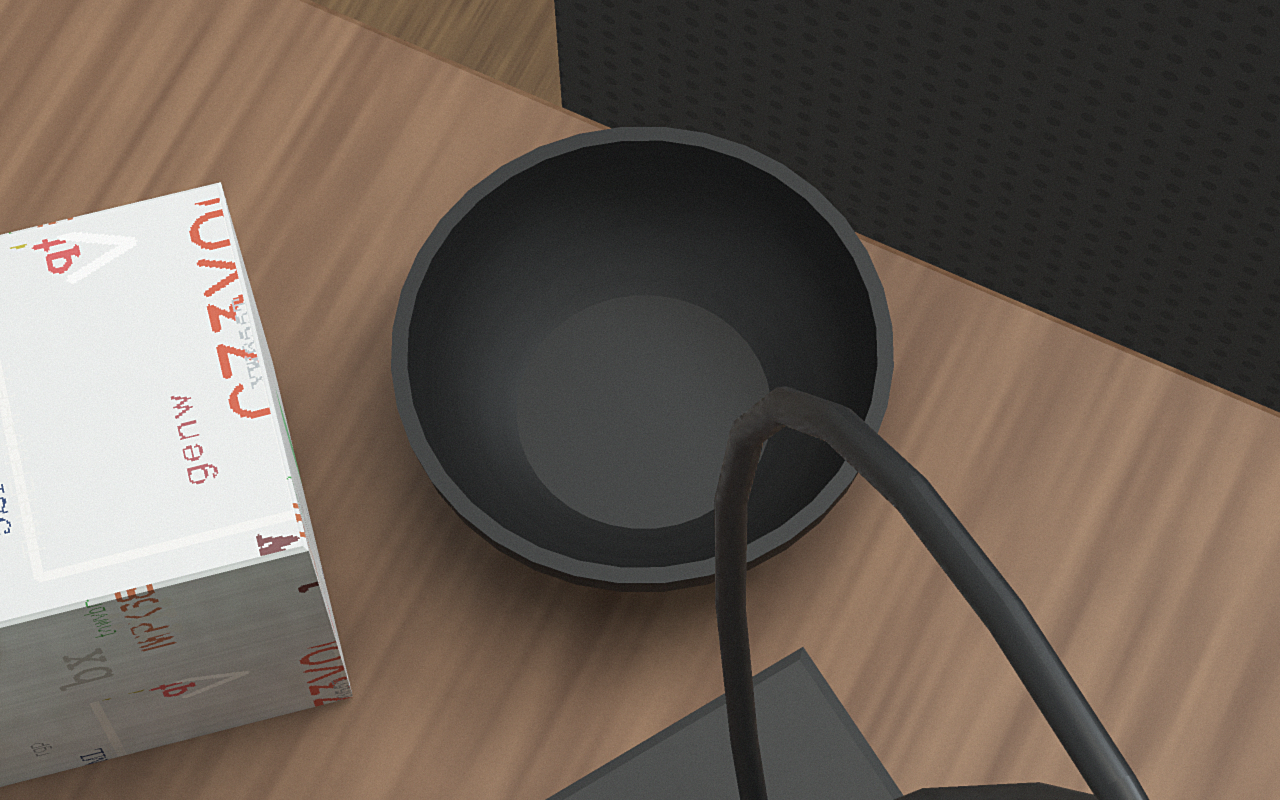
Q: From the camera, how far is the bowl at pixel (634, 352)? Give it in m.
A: 0.615
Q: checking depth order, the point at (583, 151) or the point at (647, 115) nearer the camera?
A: point at (583, 151)
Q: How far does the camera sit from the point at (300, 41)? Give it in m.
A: 0.648
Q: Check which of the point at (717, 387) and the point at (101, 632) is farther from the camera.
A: point at (717, 387)
